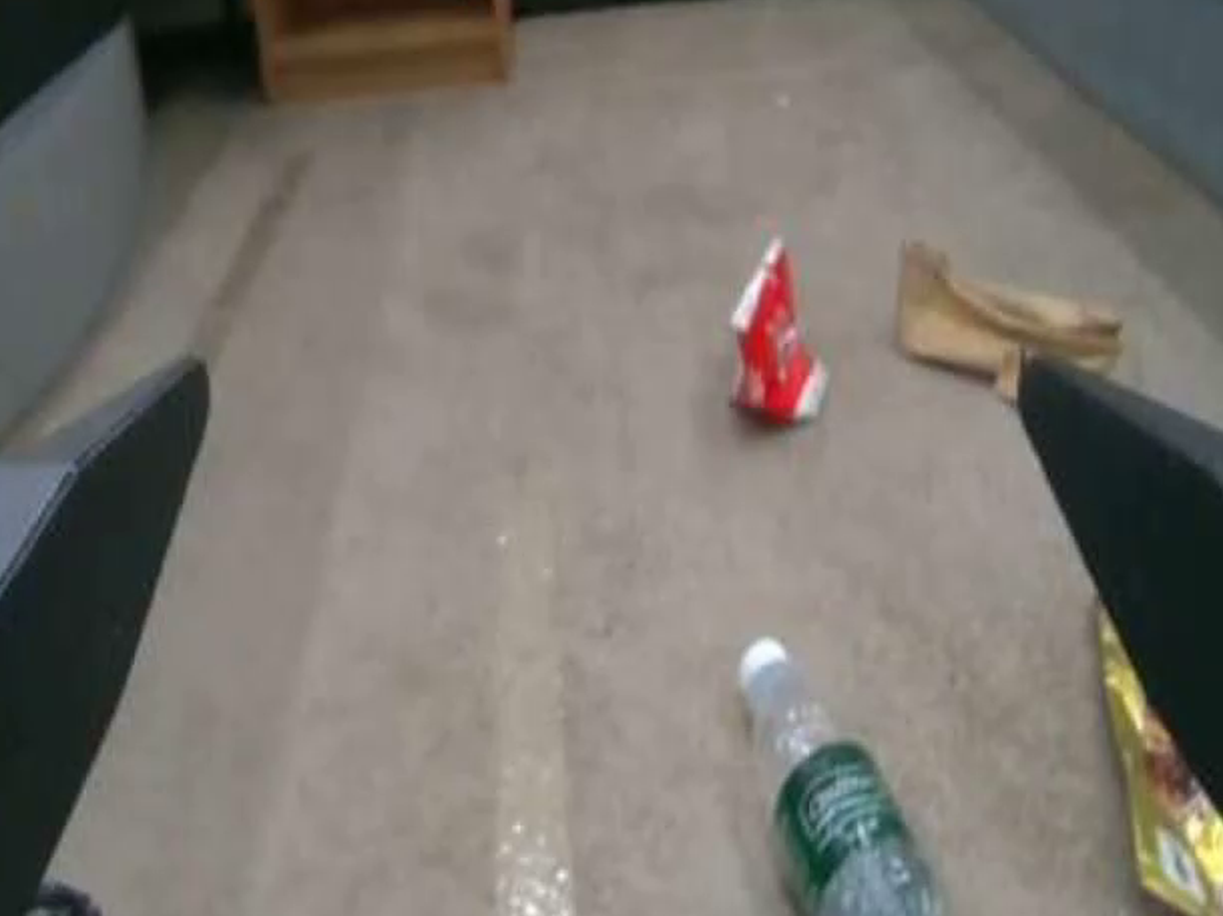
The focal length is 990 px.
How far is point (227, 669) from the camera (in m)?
0.670
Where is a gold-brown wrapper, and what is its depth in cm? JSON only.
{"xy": [1193, 864], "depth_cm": 48.5}
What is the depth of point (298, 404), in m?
0.914
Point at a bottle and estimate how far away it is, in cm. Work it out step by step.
Location: (858, 874)
Edges: (776, 830), (883, 779)
Size in pixels = √((883 - 776)² + (830 - 779)²) = 119 px
True size ≈ 5.6 cm
Depth = focal length · true size / size in pixels = 990 · 5.6 / 119 = 46.6 cm
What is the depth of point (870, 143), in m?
1.259
